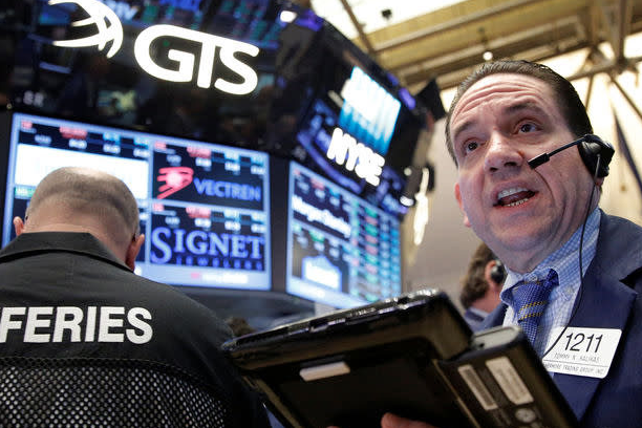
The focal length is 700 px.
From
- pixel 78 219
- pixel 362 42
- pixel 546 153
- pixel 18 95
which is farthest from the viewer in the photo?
pixel 362 42

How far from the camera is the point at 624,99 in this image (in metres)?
7.07

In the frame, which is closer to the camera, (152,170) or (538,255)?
(538,255)

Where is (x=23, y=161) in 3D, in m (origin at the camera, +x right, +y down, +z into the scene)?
(-1.35, -0.24, 3.18)

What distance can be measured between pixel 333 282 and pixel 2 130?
1789 mm

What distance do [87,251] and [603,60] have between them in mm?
6351

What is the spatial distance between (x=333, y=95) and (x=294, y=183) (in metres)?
0.58

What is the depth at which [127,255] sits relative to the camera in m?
1.84

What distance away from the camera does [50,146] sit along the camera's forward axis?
326 cm

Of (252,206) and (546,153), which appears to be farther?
(252,206)

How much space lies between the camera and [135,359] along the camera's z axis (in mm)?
1366

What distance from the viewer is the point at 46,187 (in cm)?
178

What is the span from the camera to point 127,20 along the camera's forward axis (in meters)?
3.40

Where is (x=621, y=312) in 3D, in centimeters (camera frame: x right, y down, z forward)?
(49, 16, 114)

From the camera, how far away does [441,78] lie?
25.6 ft

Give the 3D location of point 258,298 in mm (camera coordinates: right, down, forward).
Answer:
(-307, 416, 3434)

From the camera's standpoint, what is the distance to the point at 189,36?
3.53 meters

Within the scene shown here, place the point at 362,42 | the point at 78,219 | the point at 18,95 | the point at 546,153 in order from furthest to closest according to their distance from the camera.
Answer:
1. the point at 362,42
2. the point at 18,95
3. the point at 78,219
4. the point at 546,153

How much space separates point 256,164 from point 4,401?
248 centimetres

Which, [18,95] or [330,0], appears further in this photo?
[330,0]

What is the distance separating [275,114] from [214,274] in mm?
929

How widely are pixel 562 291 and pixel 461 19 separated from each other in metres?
5.38

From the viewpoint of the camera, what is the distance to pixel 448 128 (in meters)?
1.68
